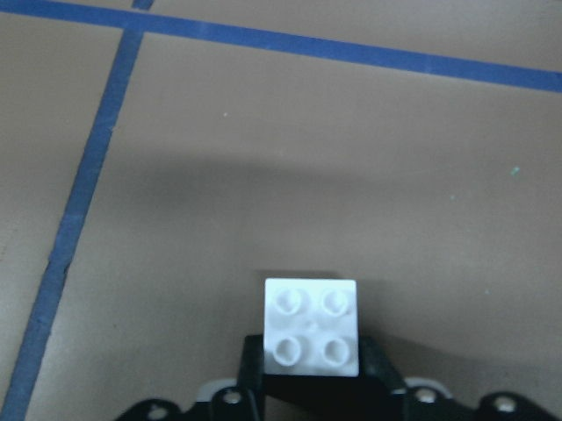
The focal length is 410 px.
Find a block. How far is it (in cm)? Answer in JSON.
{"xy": [311, 337], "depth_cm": 14.2}
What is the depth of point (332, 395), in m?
0.15
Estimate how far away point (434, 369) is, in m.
0.16
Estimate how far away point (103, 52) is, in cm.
19.6
